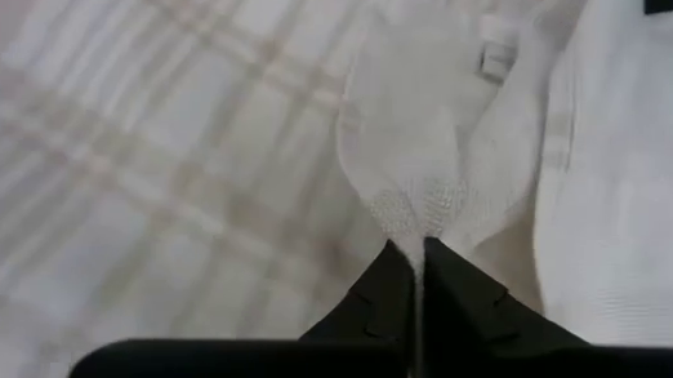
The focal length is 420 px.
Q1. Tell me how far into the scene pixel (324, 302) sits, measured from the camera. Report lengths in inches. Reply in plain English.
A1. In this image, the depth of pixel (324, 302) is roughly 6.4 in.

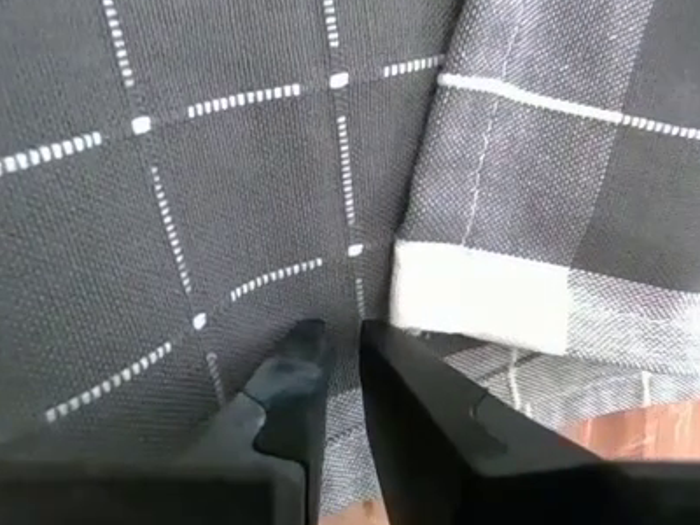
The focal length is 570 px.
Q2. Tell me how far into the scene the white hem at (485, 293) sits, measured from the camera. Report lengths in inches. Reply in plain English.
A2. In this image, the depth of the white hem at (485, 293) is roughly 4.7 in.

